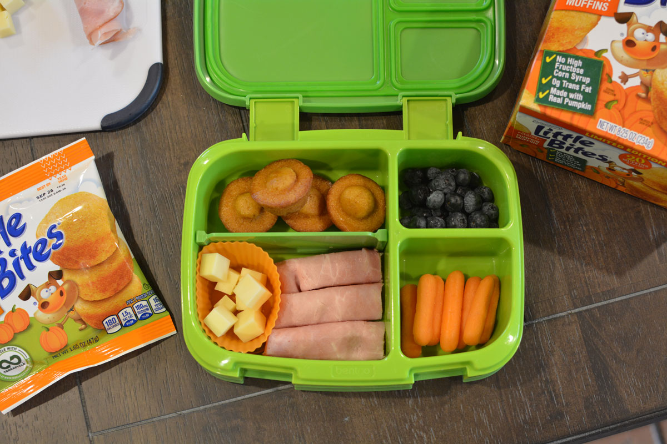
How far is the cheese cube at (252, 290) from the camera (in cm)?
73.7
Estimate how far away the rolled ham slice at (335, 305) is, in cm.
75.5
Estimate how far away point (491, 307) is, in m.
0.748
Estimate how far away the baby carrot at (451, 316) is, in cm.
74.3
